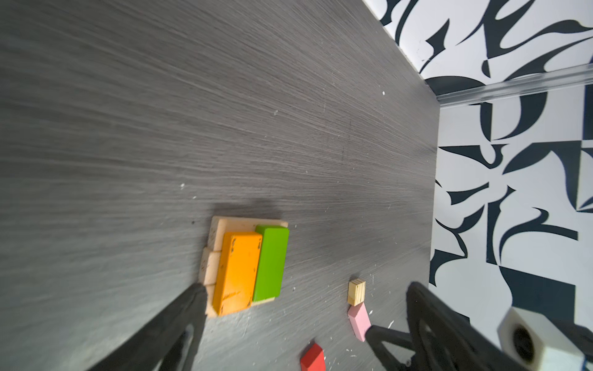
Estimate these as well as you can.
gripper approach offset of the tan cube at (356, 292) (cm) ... 15.2
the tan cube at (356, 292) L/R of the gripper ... right
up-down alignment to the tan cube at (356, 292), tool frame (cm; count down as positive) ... 20.5
